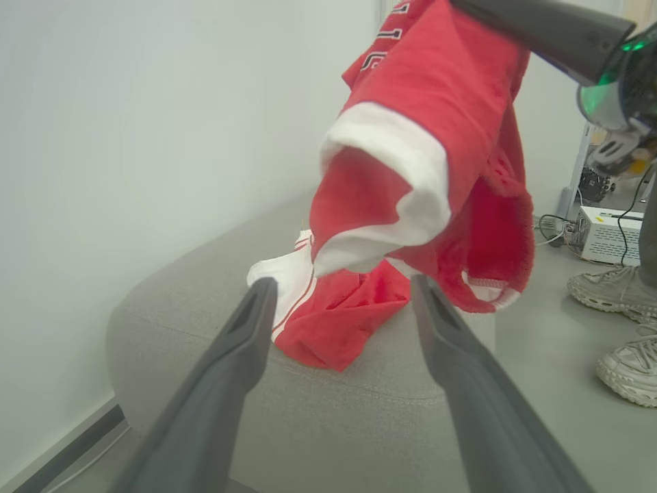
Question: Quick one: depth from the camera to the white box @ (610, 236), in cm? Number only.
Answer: 114.2

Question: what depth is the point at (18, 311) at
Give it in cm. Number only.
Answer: 52.1

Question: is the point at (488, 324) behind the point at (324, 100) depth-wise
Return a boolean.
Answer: false

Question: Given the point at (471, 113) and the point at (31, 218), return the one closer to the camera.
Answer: point at (471, 113)

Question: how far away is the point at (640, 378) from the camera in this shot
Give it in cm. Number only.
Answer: 62.9

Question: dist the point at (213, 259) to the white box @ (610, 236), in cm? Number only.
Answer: 135.4

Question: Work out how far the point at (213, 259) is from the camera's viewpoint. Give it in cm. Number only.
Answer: 59.4

